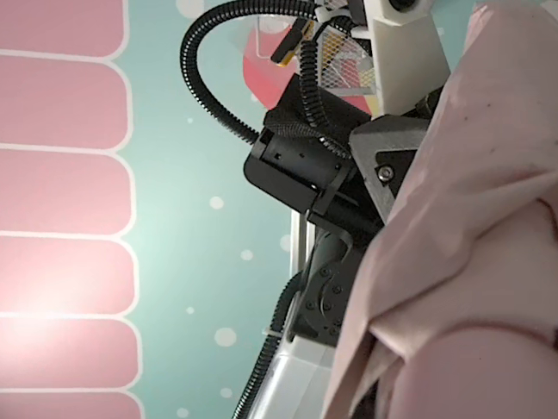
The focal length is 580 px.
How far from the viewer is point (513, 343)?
0.246 ft

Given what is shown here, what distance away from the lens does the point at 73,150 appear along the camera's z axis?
800 mm

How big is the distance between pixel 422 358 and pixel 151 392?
2.901 feet

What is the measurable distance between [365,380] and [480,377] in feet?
0.07

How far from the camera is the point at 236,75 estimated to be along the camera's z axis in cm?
72.5

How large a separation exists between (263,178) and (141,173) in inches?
16.47

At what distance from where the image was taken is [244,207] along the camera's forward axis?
794mm

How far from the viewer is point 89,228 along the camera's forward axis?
838mm

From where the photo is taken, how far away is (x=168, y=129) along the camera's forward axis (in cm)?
76.9

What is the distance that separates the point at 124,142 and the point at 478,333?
29.17 inches

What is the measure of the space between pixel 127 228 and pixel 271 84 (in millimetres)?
251

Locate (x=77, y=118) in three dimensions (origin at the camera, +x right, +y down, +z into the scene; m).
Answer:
(-0.221, -0.106, 0.783)

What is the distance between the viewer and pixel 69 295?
2.885ft

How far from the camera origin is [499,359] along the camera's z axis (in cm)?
7.4

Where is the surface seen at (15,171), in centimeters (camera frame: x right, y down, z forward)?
(-29.1, -5.1, 82.2)

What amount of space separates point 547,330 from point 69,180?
79.1 centimetres

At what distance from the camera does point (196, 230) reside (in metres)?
0.82

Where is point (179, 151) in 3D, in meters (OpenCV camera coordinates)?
(-0.110, -0.070, 0.777)
